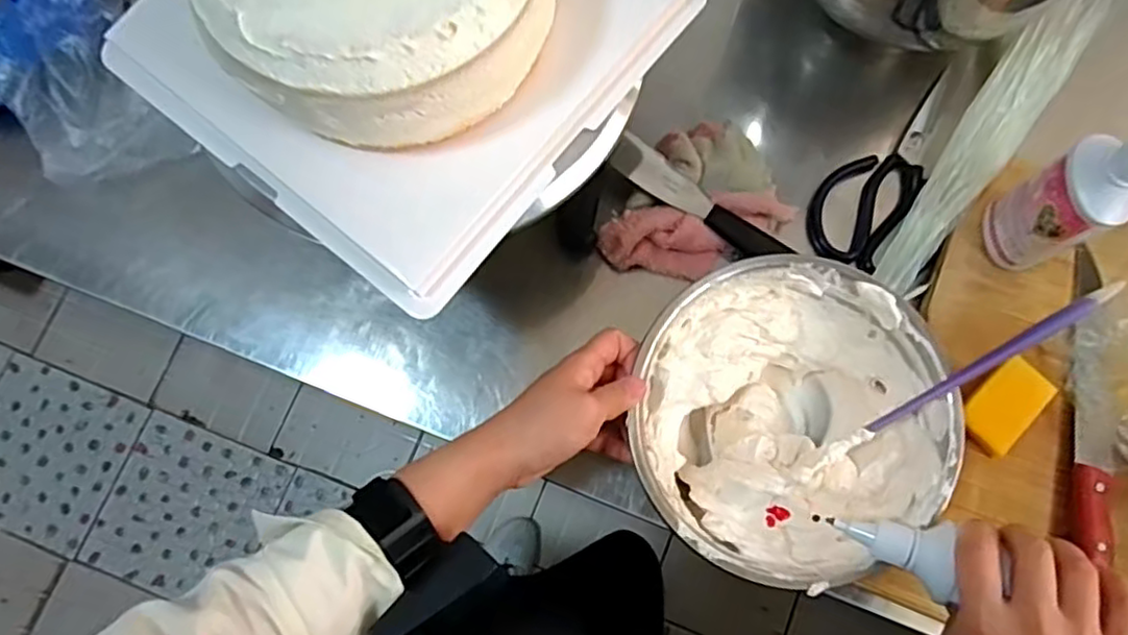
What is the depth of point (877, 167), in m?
0.542
